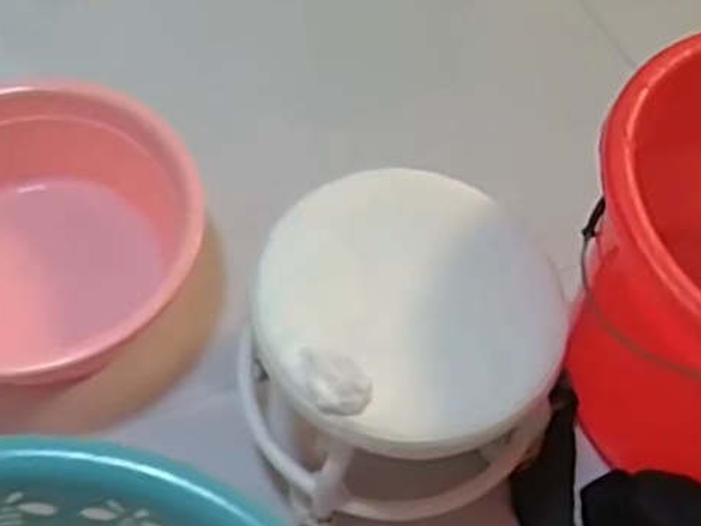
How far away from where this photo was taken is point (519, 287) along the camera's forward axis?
725mm

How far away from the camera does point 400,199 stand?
72.7cm

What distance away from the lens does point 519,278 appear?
0.73m

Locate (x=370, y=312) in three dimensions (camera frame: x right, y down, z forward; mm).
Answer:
(14, 36, 697)

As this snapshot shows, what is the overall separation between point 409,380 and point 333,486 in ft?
0.39

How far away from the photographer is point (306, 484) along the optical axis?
30.50 inches

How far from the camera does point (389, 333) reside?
27.26 inches

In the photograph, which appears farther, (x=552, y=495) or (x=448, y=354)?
(x=552, y=495)

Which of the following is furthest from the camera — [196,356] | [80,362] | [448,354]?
[196,356]

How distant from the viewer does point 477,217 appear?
73.8 centimetres

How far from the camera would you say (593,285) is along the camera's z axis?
0.77 metres

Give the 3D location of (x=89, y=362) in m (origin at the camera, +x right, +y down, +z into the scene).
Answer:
(-0.222, 0.085, 0.822)

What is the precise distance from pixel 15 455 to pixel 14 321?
0.45 metres

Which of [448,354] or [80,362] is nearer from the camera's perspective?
[448,354]

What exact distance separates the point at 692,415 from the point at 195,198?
1.556 feet

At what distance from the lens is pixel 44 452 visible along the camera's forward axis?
0.44 m

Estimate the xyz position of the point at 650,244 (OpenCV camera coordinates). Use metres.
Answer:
(0.195, -0.012, 0.634)

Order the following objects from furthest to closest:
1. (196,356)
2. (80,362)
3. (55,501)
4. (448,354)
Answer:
(196,356)
(80,362)
(448,354)
(55,501)

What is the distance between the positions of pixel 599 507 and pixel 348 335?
283mm

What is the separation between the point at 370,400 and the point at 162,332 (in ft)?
0.90

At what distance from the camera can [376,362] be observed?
68.5 cm

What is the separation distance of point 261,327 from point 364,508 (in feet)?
0.57

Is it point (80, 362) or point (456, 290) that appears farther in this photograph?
point (80, 362)
